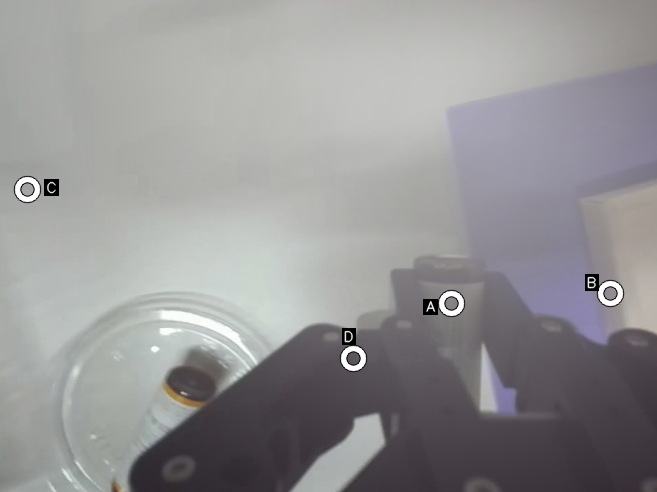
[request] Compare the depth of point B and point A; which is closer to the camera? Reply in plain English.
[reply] Between point B and point A, the one closer to the camera is point A.
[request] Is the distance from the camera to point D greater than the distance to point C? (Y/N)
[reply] N.
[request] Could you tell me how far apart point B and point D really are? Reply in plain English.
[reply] The distance of point B from point D is about 6.6 in.
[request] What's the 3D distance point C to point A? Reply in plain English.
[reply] The direct distance between point C and point A works out to 7.9 in.
